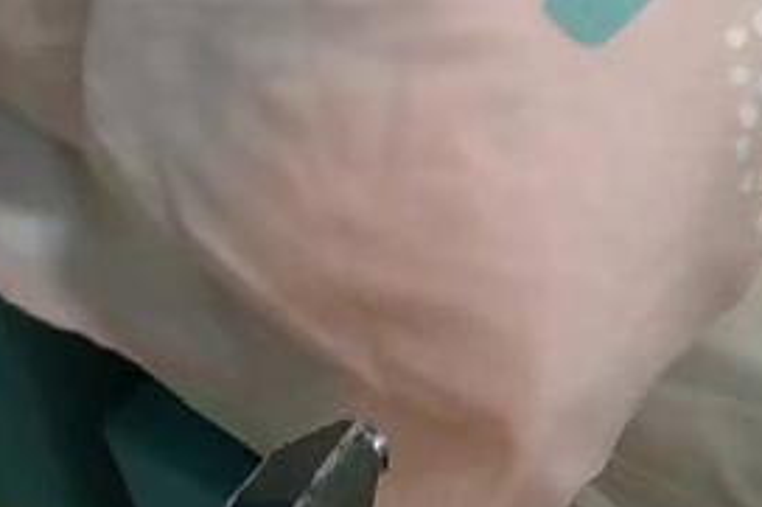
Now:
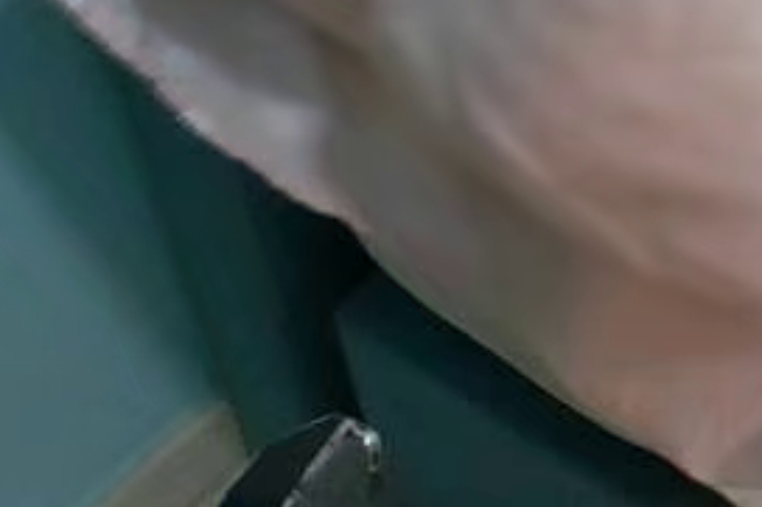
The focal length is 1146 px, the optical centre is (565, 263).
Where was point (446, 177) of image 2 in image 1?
[177, 291]
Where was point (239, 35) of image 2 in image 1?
out of view
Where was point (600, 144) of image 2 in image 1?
[315, 256]
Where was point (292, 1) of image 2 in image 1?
[9, 112]
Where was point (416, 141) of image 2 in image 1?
[143, 254]
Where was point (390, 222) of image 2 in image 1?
[129, 337]
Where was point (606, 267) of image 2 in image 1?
[336, 379]
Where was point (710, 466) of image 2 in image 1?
out of view
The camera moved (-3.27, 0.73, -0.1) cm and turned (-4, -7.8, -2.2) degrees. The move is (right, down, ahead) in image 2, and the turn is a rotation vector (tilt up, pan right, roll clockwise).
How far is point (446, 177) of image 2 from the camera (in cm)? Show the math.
In image 1: (177, 291)
Lens distortion: small
Without the rotation = (177, 291) rotated by (4, 7.8, 2.2) degrees = (345, 200)
Disparity in x = 345 − 446 = -101 px
Pixels from centre = 345 − 565 = -220 px
Depth = (focal length × move right − pixels from centre × move ahead) ÷ disparity = (1146 × (-3.27) − (-220) × (-0.1)) ÷ (-101) = (-3747.42 − 22) ÷ (-101) = -3769.42 ÷ (-101) = 37.3 cm
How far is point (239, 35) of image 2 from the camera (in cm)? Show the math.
In image 1: out of view, so can't triangulate
Depth ≈ 39.4 cm
